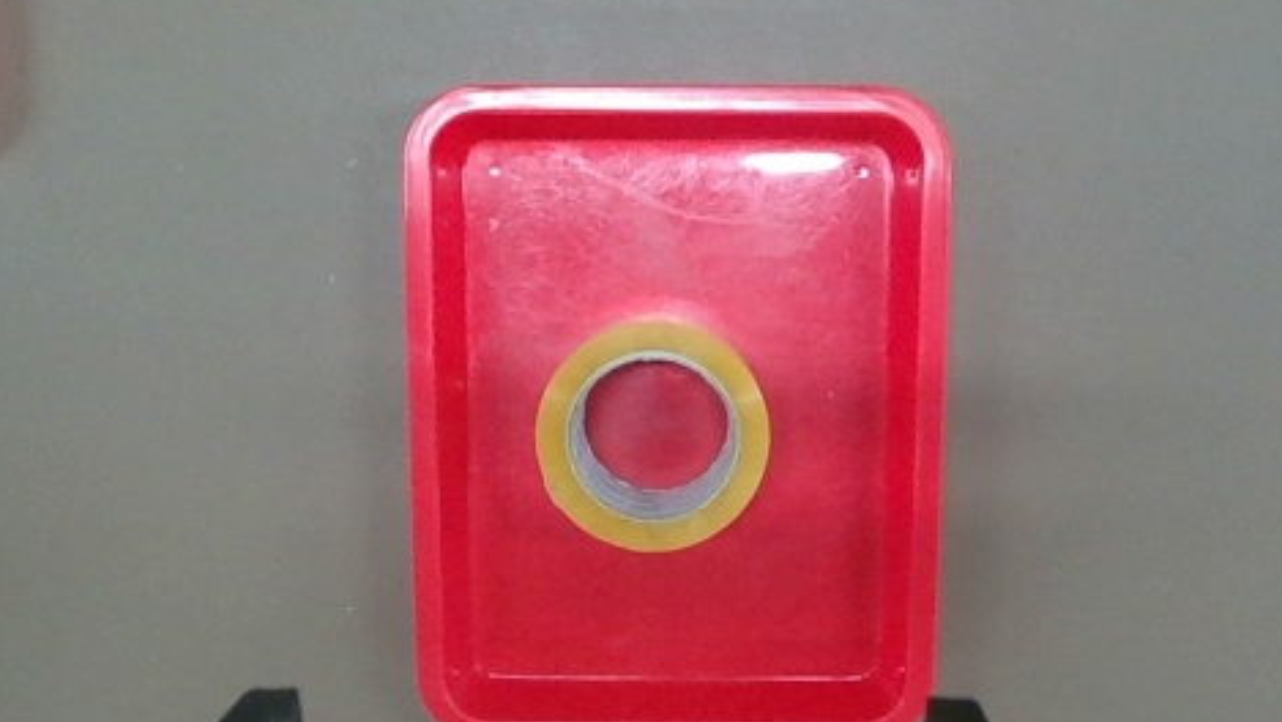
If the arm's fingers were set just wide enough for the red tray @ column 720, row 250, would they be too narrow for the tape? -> No.
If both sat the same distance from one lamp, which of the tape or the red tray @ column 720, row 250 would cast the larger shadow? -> The red tray.
